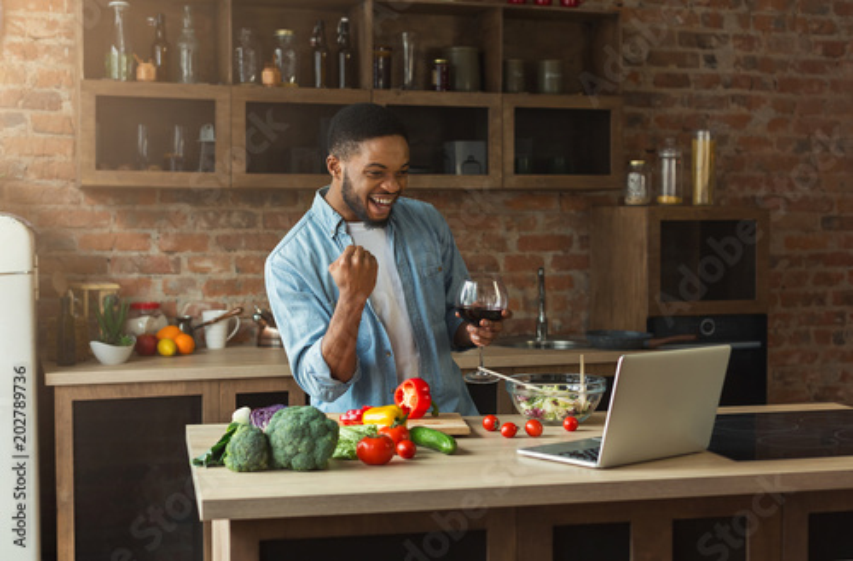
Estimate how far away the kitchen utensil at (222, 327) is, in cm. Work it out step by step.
Endpoints: (221, 309), (221, 349)
True span ≈ 16.4 cm
Apparent span = 349 − 309 = 40 px
Focal length ≈ 1030 px
Depth = focal length × true span / apparent span = 1030 × 16.4 / 40 = 422.3 cm
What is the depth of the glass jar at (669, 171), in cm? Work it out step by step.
Endpoints: (670, 138), (669, 204)
True span ≈ 29.7 cm
Apparent span = √((670 − 669)² + (204 − 138)²) = 66 px
Depth = focal length × true span / apparent span = 1030 × 29.7 / 66 = 463.5 cm
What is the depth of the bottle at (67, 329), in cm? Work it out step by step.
Endpoints: (66, 293), (66, 365)
True span ≈ 26.0 cm
Apparent span = 365 − 293 = 72 px
Depth = focal length × true span / apparent span = 1030 × 26.0 / 72 = 371.9 cm
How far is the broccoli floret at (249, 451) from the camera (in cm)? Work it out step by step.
Endpoints: (247, 424), (247, 472)
True span ≈ 9.1 cm
Apparent span = 472 − 424 = 48 px
Depth = focal length × true span / apparent span = 1030 × 9.1 / 48 = 195.3 cm
